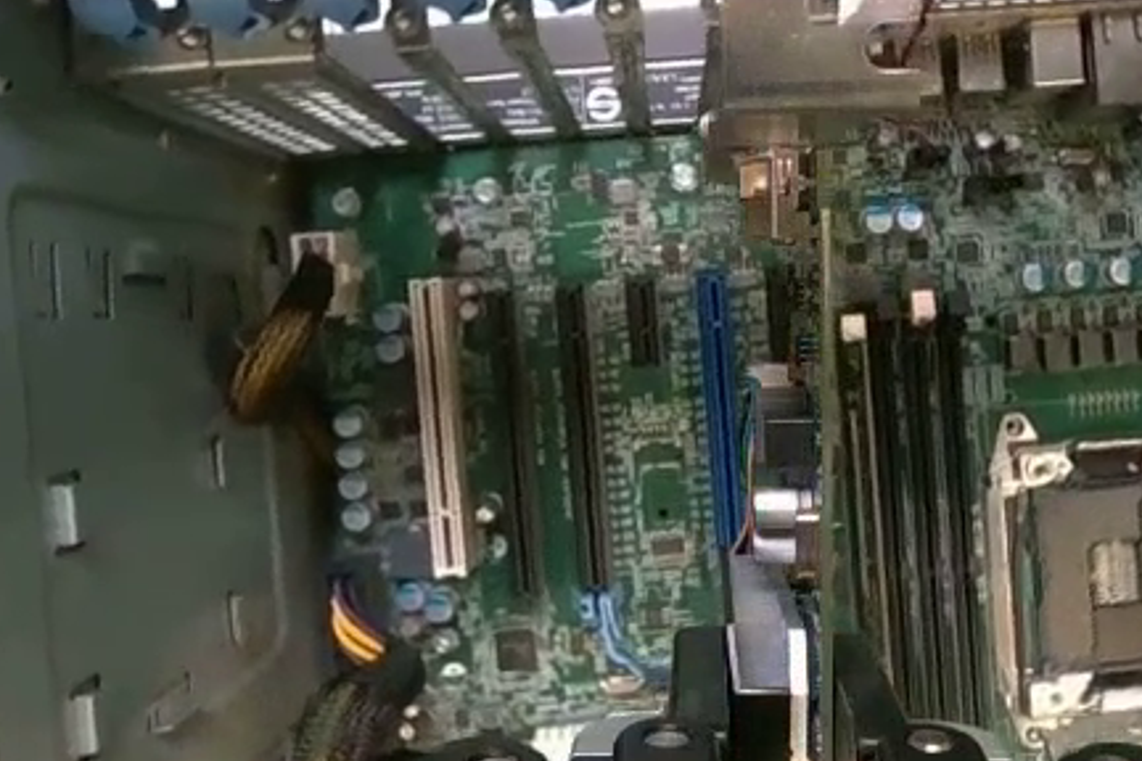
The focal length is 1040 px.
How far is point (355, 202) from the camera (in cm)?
30.8
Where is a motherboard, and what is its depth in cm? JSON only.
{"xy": [1106, 503], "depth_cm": 31.1}
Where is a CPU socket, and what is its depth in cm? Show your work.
Position in the image: (1116, 574)
Edges: (1105, 440), (1125, 712)
Size in the image = √((1125 - 1105)² + (712 - 440)²) = 273 px
Physical size ≈ 8.1 cm
Depth = focal length · physical size / size in the image = 1040 · 8.1 / 273 = 30.9 cm
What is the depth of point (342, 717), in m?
0.235
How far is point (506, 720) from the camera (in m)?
0.310
